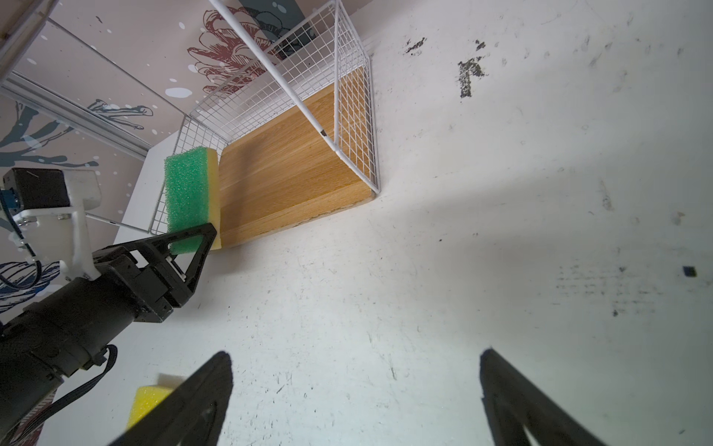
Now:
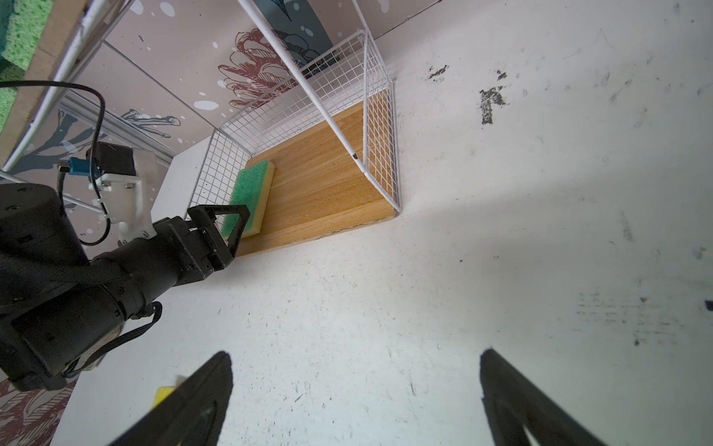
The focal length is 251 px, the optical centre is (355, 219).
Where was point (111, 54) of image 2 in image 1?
[66, 38]
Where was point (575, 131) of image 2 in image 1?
[554, 100]
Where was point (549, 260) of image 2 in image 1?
[528, 234]
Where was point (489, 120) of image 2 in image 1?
[468, 93]
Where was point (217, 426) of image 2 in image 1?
on the gripper
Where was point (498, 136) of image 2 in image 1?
[477, 110]
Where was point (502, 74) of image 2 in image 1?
[481, 43]
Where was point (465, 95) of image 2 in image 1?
[444, 68]
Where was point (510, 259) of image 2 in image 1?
[489, 235]
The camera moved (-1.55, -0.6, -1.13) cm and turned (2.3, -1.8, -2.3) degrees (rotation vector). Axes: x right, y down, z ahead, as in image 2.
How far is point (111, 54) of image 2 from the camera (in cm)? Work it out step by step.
In image 1: (66, 38)
Lens distortion: small, but non-square pixels can throw off triangulation
Depth by eye: about 53.8 cm
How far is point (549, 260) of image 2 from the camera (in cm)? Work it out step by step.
In image 1: (528, 234)
Lens distortion: small
With the camera's turn undone = (528, 234) rotated by (-2.3, 1.8, 2.3) degrees = (540, 252)
Shift in x = 540 - 549 = -9 px, too small to triangulate
Depth by eye: about 19.1 cm
